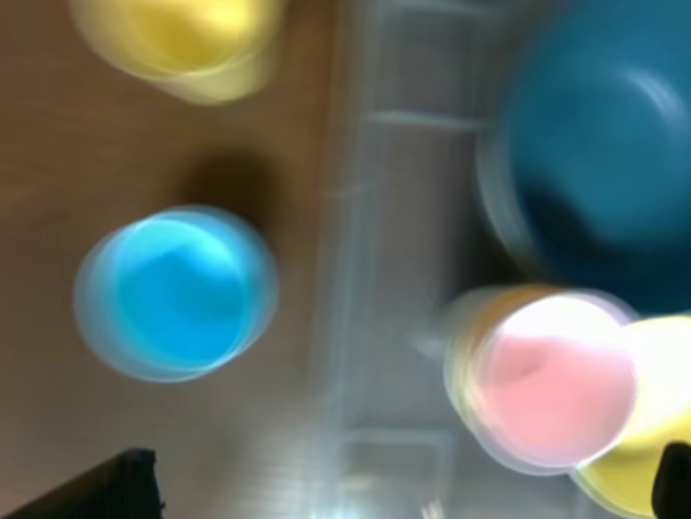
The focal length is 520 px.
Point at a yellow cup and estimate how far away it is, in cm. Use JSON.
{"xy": [176, 32], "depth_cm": 26.1}
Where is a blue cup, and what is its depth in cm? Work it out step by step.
Position in the image: (176, 292)
Opposite edges: (81, 331), (271, 259)
Apparent size = √((271 − 81)² + (331 − 259)²) = 203 px
Actual size ≈ 12.6 cm
Depth = focal length × actual size / apparent size = 520 × 12.6 / 203 = 32.3 cm
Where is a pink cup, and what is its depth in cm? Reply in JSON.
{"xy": [552, 377], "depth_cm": 22.5}
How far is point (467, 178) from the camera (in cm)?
34.2
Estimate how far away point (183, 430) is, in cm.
33.4
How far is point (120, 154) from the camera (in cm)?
31.5
